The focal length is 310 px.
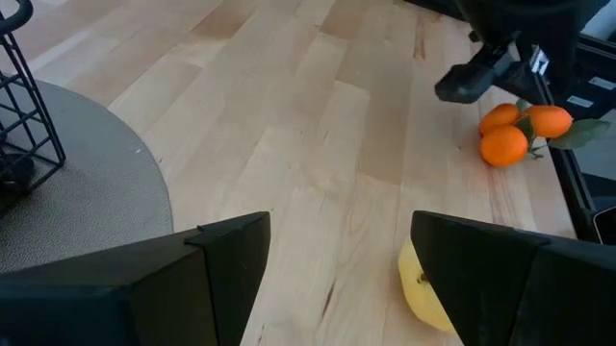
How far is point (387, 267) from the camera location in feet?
0.856

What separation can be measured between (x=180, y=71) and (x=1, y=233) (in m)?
0.232

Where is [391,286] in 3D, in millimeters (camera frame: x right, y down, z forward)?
(65, 89, 251)

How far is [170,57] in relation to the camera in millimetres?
379

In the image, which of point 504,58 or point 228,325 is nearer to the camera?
point 228,325

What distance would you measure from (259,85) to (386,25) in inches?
13.14

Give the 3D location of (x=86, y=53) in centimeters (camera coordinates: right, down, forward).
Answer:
(-25.5, -14.1, 35.0)

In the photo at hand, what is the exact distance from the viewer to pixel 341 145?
1.130 ft

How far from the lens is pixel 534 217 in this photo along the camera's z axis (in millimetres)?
337

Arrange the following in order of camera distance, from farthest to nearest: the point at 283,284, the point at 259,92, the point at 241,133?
the point at 259,92 > the point at 241,133 > the point at 283,284

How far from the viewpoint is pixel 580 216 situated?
0.332 m

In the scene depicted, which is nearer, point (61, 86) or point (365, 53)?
point (61, 86)

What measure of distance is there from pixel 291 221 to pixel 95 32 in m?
0.346

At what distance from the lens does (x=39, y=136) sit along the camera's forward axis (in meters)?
0.266

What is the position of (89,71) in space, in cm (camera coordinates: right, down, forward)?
(-23.8, -11.4, 33.2)

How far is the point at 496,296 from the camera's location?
0.072m

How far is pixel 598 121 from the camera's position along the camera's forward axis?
35.7 cm

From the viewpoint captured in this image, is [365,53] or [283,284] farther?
[365,53]

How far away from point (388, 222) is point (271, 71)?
0.246m

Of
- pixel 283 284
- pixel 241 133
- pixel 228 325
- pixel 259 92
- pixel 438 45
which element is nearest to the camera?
pixel 228 325

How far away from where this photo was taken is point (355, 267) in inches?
10.05

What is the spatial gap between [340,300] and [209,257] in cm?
19.2

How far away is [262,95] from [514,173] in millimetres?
321
